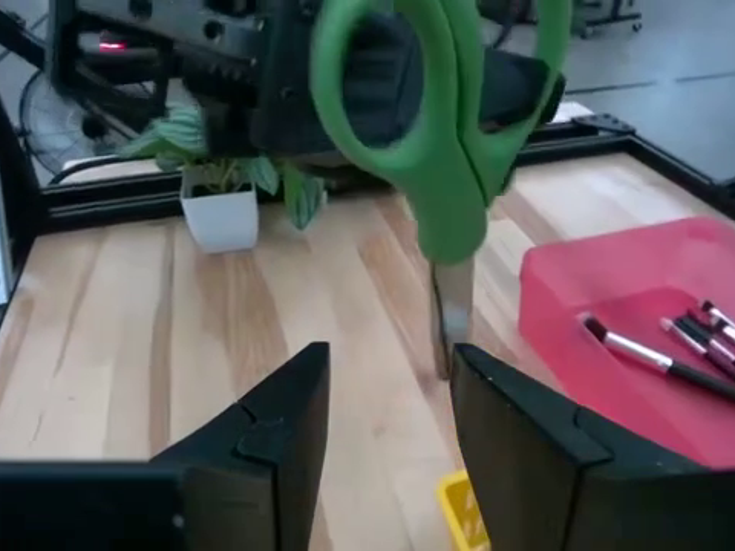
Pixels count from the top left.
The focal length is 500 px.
**hey, quick one: if someone slid the yellow basket at pixel (455, 492) over to the plant at pixel (172, 144), would it be getting closer to the camera or farther from it? Format: JSON**
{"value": "farther"}

**Taking the yellow basket at pixel (455, 492) as reference, does the plant at pixel (172, 144) lie to the right or left of it in the picture? Format: JSON**
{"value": "left"}

**Quick question: up or down in the image to get the gripper closer to the plant at pixel (172, 144)? Format: JSON**
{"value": "up"}

